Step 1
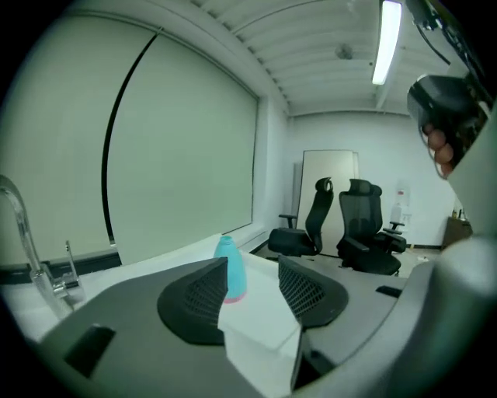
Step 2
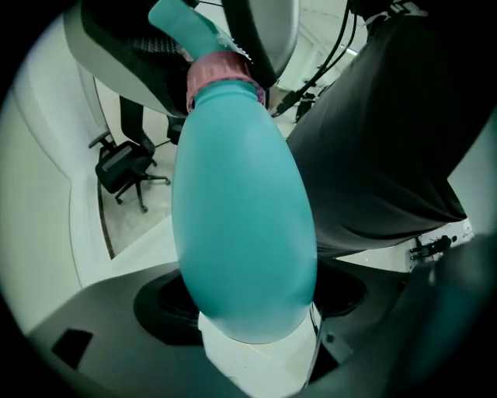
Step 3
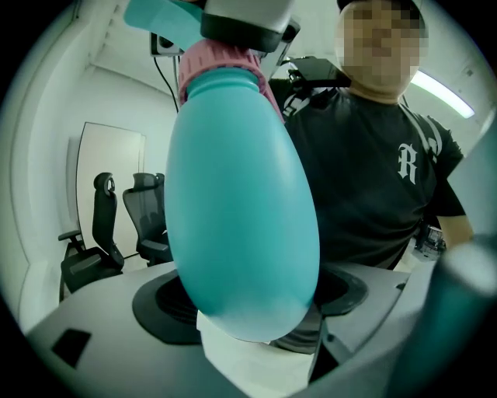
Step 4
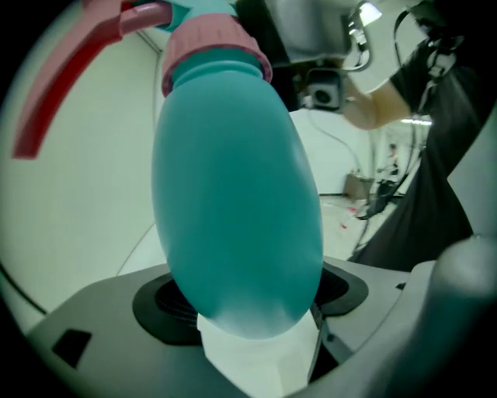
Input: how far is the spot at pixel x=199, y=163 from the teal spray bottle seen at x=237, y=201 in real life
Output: About 2 cm.
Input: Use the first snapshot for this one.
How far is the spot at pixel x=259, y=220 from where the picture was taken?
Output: Roughly 190 cm.
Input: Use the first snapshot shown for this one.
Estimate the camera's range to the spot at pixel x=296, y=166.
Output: The depth is 241 cm.
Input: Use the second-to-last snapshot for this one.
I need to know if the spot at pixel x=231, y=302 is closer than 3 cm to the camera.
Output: no
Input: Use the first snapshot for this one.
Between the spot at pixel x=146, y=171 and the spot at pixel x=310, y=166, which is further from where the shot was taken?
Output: It's the spot at pixel x=310, y=166.
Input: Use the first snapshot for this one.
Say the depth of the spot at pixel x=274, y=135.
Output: It's about 187 cm away.
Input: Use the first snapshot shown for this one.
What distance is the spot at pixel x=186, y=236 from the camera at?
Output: Roughly 104 cm.
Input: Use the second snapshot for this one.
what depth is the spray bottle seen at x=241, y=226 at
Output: The camera is 5 cm from the spray bottle seen at x=241, y=226.
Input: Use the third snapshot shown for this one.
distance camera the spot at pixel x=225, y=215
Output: I'd estimate 5 cm.
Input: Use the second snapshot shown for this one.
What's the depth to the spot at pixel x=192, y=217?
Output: The spot at pixel x=192, y=217 sits about 5 cm away.
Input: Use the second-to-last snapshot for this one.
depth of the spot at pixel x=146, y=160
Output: Depth: 158 cm.
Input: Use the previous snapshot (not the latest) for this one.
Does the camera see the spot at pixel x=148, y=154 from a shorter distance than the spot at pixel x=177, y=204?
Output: no
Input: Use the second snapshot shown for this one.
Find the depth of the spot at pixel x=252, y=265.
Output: 5 cm, roughly.
